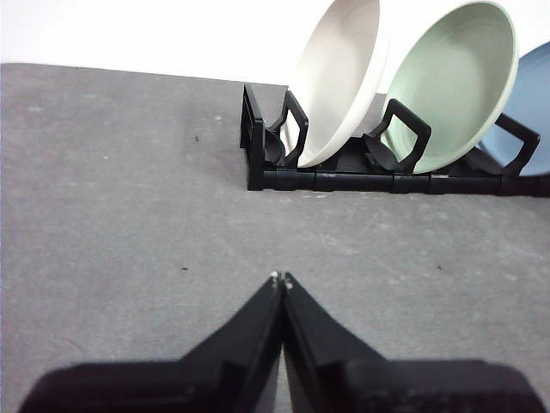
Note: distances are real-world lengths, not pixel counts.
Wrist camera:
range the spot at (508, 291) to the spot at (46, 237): 38.1 cm
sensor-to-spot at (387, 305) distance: 29.9 cm
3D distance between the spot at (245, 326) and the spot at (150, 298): 20.2 cm
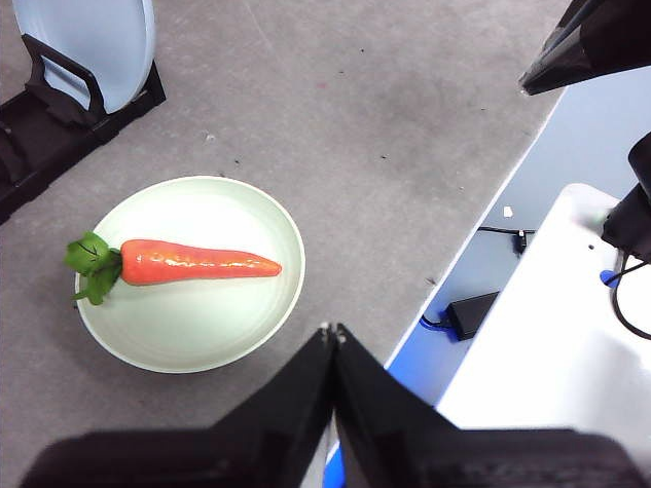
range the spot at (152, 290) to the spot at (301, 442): 38.5 cm
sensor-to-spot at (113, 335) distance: 39.4 cm
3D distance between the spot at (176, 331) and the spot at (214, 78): 32.8 cm
